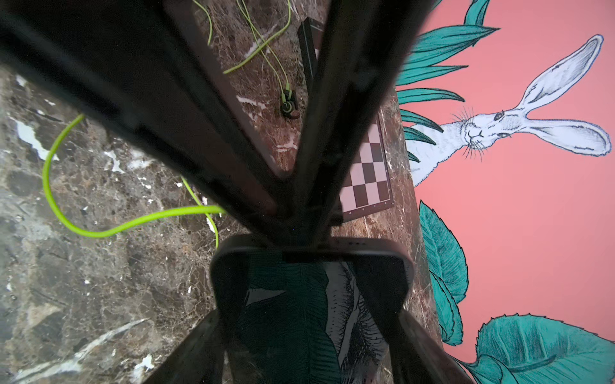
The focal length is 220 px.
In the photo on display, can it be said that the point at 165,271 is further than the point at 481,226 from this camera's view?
No

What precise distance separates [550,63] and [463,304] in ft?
1.54

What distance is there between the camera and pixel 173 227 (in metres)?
0.20

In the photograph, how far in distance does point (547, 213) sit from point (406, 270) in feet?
1.68

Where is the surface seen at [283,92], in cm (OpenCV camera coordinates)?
(-2.9, -13.2, 29.2)

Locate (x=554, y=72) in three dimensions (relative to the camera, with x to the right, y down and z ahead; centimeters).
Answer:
(41.4, -19.4, 35.6)

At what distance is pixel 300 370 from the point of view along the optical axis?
0.09m

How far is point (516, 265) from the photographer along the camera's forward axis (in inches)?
16.74

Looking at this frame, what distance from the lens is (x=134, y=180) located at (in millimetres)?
188

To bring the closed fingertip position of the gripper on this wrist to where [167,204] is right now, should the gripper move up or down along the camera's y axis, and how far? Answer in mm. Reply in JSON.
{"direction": "up", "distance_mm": 45}

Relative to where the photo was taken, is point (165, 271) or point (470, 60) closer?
point (165, 271)

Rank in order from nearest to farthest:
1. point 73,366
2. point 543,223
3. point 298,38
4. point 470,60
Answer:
point 73,366 < point 298,38 < point 543,223 < point 470,60

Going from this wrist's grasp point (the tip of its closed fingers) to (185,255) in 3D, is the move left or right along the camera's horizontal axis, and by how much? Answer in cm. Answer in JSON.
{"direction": "left", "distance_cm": 11.5}

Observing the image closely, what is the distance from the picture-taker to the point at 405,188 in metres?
0.48

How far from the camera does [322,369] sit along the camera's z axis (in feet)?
0.30

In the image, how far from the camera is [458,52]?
0.44 meters

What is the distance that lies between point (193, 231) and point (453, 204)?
0.53 m

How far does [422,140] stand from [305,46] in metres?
0.36

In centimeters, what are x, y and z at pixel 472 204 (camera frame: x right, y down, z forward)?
(36.4, 1.3, 46.5)

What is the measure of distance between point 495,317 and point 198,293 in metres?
0.59

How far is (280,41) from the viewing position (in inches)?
12.04

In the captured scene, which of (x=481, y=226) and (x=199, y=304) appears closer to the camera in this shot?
(x=199, y=304)

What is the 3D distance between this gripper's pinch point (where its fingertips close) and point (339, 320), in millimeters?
22

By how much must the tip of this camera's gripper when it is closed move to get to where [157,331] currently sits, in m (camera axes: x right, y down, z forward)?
(-0.128, 0.058, 0.091)

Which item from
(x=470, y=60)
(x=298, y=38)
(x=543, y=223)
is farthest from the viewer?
(x=470, y=60)

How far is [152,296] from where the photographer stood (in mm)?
187

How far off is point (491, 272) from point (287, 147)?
0.50m
